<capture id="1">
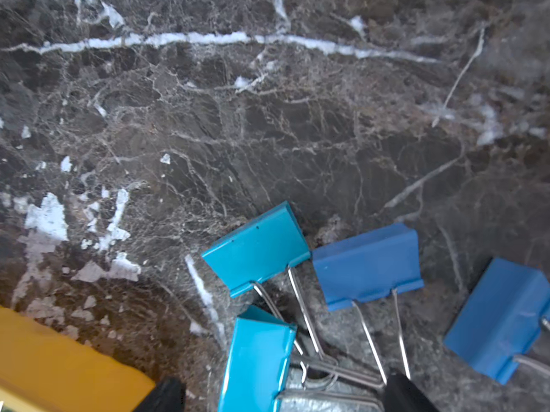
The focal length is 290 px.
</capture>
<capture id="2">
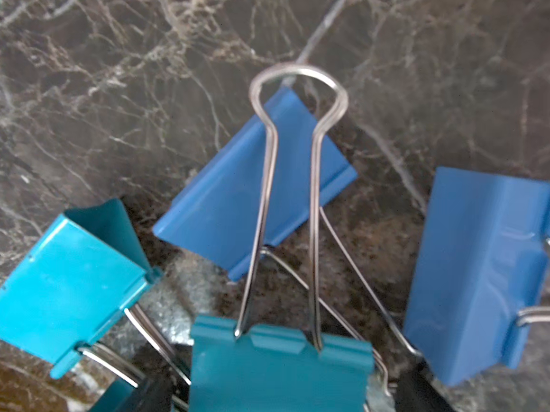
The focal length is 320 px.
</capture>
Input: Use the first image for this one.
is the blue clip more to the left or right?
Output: right
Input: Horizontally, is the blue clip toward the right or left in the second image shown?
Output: right
